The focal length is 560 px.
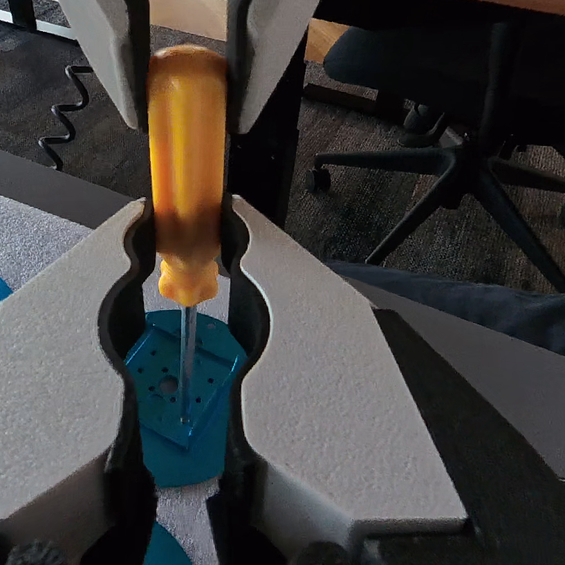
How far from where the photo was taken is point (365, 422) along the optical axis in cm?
7.9

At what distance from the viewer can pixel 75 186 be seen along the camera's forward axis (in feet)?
1.014

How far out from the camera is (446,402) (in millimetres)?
84

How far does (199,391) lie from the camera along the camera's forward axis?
221mm

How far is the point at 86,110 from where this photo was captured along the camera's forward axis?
164.8cm

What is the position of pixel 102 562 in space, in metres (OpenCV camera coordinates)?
(-0.059, 0.088, 0.174)

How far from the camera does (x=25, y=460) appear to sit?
0.067m

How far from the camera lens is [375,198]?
150.3 centimetres

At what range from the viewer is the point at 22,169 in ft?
1.031

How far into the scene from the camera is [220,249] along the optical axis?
5.41 inches
